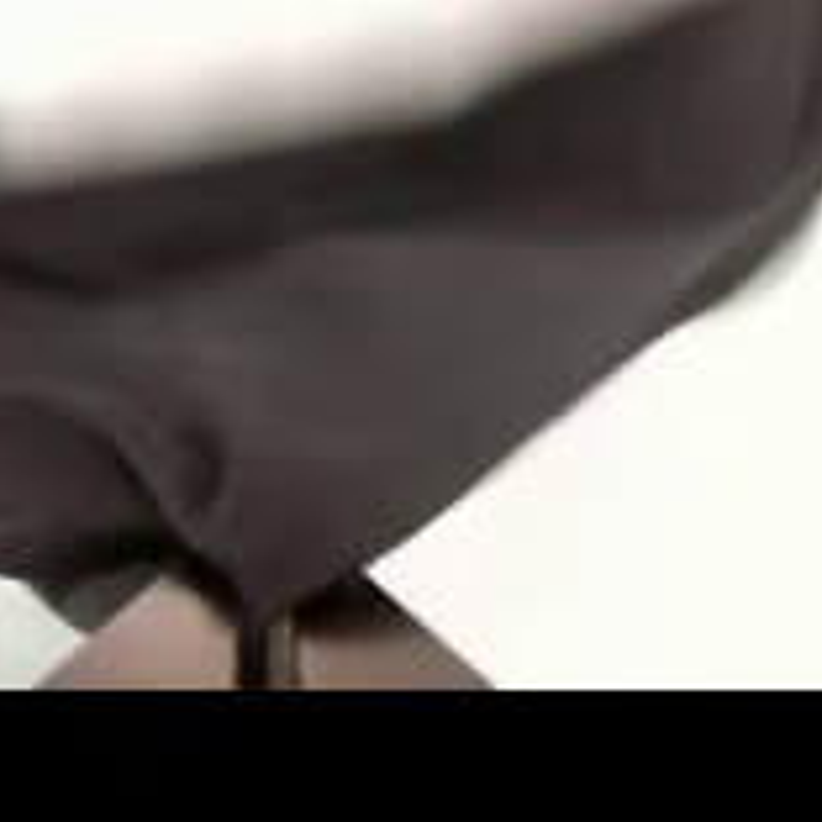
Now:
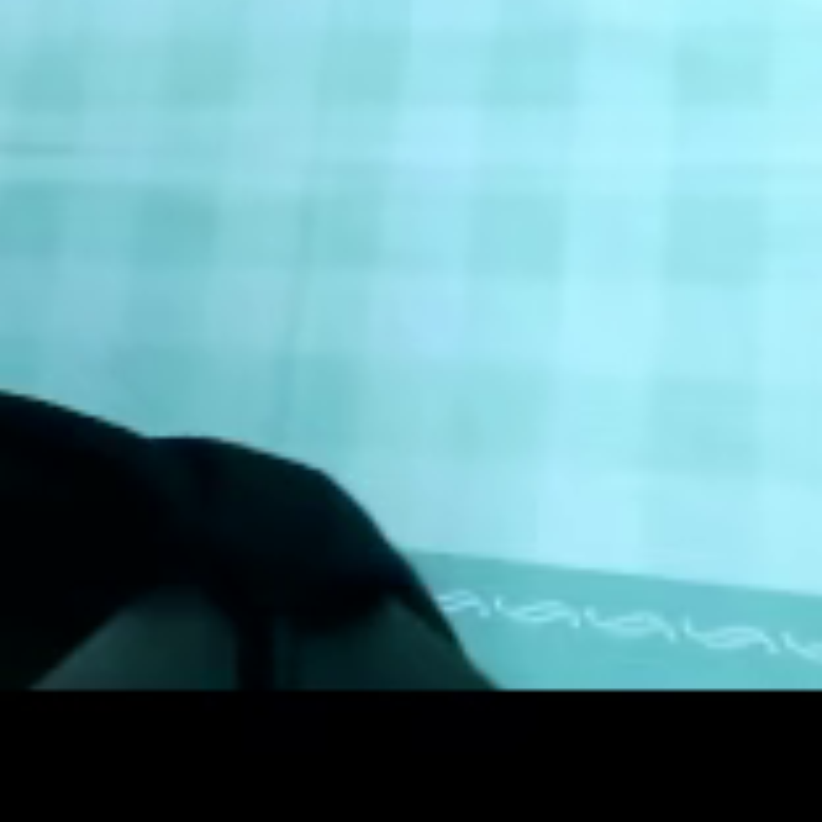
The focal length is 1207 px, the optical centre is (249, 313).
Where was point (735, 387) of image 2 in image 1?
out of view
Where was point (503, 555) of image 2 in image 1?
out of view
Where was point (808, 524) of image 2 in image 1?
out of view
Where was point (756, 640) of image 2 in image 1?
out of view
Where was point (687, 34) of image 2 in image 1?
out of view
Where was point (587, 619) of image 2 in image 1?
out of view
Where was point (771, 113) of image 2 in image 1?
out of view
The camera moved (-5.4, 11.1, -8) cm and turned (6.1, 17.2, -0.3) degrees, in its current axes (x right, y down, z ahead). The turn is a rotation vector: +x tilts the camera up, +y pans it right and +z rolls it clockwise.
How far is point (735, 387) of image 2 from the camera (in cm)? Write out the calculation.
In image 1: out of view, so can't triangulate
Estimated depth ≈ 48.0 cm
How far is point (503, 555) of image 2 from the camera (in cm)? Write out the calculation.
In image 1: out of view, so can't triangulate
Estimated depth ≈ 48.6 cm
